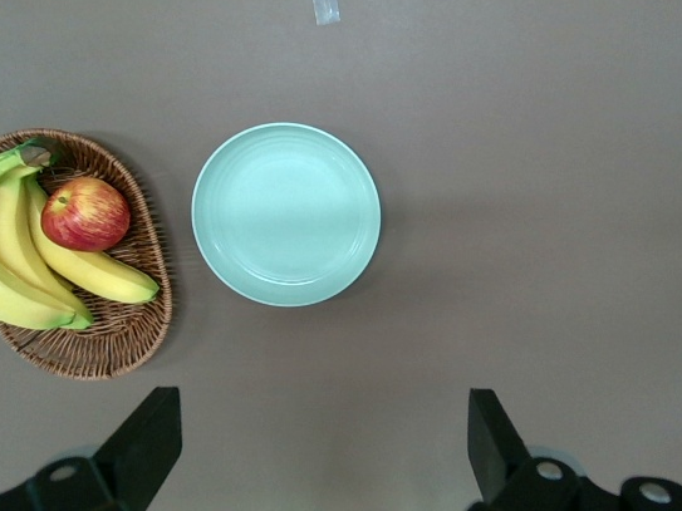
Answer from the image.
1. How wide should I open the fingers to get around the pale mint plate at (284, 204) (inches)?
7.7
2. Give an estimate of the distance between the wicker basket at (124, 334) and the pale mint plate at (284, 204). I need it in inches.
9.4
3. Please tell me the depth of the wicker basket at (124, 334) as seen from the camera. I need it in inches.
21.8
